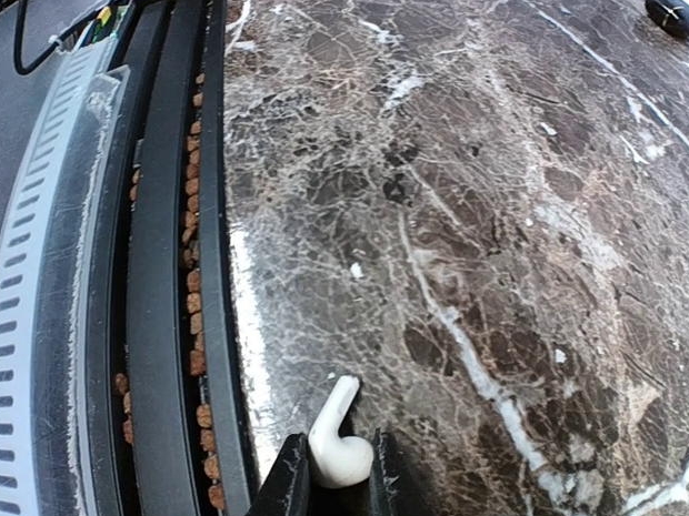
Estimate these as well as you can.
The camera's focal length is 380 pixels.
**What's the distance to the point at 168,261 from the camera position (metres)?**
roughly 0.128 metres

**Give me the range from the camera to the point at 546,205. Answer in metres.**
roughly 0.126 metres

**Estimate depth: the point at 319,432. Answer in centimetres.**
roughly 8.9 centimetres

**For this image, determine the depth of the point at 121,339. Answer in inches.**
roughly 4.7 inches

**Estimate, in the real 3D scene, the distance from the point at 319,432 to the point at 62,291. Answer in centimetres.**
roughly 11.4 centimetres

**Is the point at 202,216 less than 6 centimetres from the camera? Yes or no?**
no

